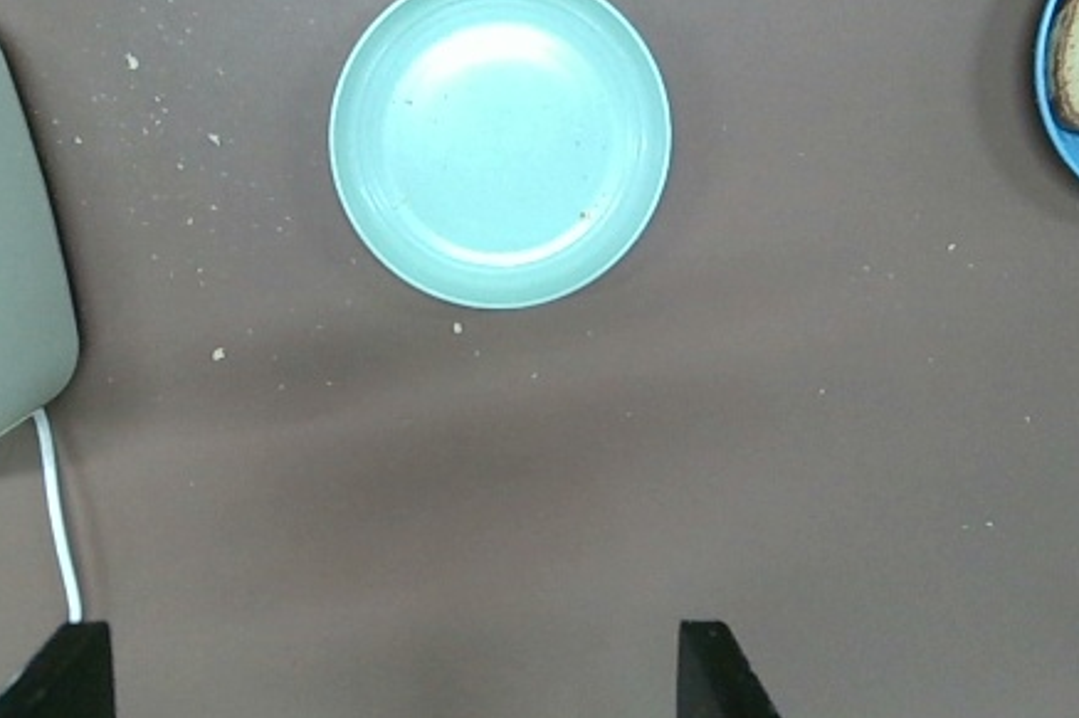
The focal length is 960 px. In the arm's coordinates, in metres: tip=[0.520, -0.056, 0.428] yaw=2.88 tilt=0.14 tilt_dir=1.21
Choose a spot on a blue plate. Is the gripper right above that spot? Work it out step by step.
Blue plate: at (497, 109)
Going straight down, the gripper lands at: (452, 223)
Gap right in the picture ≈ 0.029 m
Gap up in the picture ≈ 0.068 m
Picture right, in the arm's axes = (cos(yaw), sin(yaw)) = (cos(2.88), sin(2.88)) = (-0.966, 0.259)
Picture up, in the arm's axes = (-sin(yaw), cos(yaw)) = (-0.259, -0.966)
Move = gap right · picture right + gap up · picture up = 0.029 · (-0.966, 0.259) + 0.068 · (-0.259, -0.966) = (-0.046, -0.058) m
New position = tip + move = (0.520, -0.056) + (-0.046, -0.058) = (0.474, -0.114) m
Length of the move = √((-0.046)² + (-0.058)²) = 0.074 m
Lined up (within 0.02 m)? 0.074 ≥ 0.02, so no
